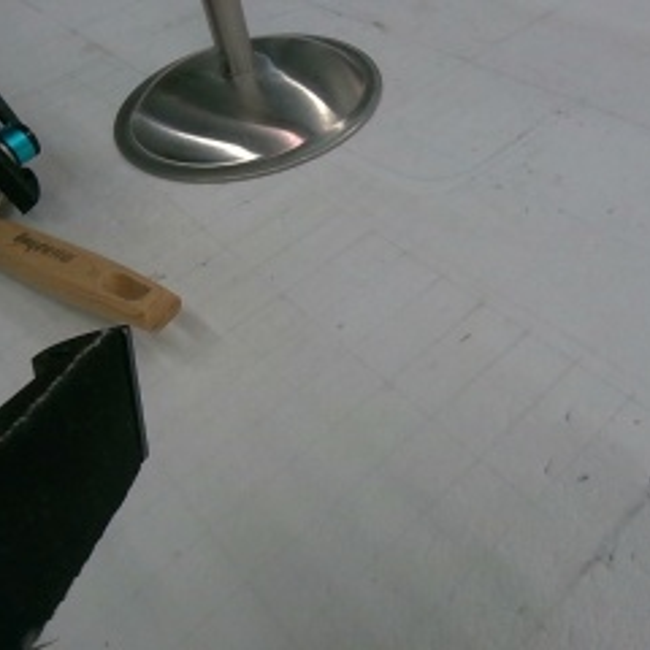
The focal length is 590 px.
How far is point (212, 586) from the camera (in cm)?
15.8
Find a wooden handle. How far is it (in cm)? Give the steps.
Location: (58, 266)
Endpoints: (63, 298), (84, 251)
Apparent span = √((84 − 63)² + (298 − 251)²) = 51 px
Real span ≈ 1.9 cm
Distance = focal length × real span / apparent span = 590 × 1.9 / 51 = 22.0 cm
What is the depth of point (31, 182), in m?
0.26
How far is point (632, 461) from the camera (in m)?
0.17
